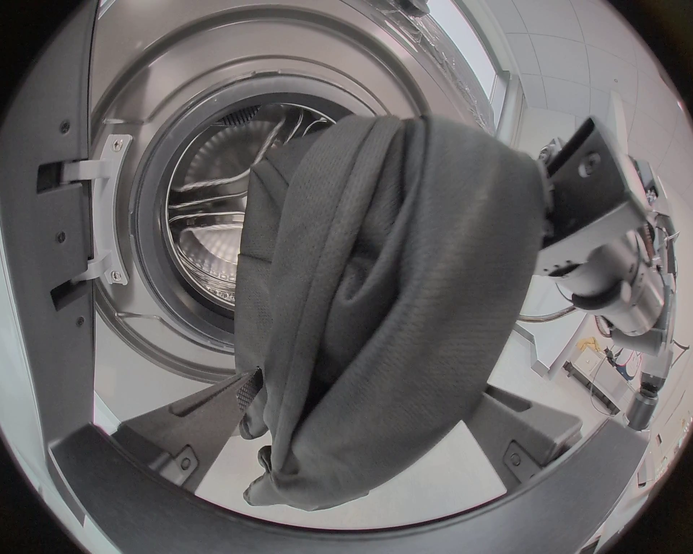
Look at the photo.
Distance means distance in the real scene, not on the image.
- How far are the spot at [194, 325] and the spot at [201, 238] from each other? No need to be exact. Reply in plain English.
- 30 centimeters
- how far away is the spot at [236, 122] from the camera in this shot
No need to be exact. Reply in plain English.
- Somewhere near 14 centimeters.
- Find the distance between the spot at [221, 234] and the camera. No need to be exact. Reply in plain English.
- I'd say 39 centimeters.
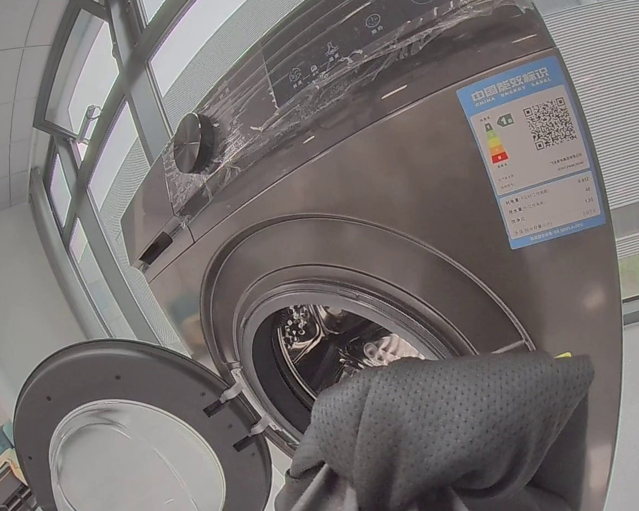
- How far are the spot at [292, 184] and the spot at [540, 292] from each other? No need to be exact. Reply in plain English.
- 21 centimeters
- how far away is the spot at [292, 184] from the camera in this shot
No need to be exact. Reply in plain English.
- Somewhere near 24 centimeters.
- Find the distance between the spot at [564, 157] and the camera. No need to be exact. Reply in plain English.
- I'd say 13 centimeters.
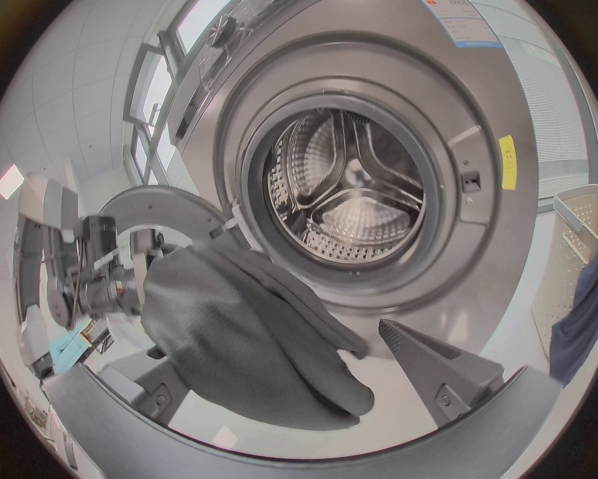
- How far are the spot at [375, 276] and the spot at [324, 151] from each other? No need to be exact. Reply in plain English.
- 39 centimeters
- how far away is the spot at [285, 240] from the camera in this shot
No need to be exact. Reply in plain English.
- Somewhere near 37 centimeters.
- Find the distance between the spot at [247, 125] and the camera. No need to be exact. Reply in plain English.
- I'd say 21 centimeters.
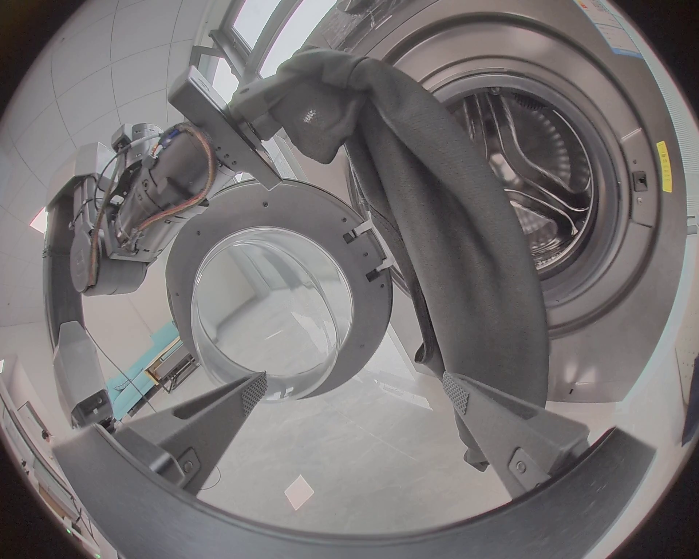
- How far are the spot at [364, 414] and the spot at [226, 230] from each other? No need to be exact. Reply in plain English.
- 62 centimeters
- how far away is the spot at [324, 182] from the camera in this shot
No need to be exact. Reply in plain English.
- Somewhere near 34 centimeters.
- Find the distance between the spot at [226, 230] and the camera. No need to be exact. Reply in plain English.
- I'd say 27 centimeters.
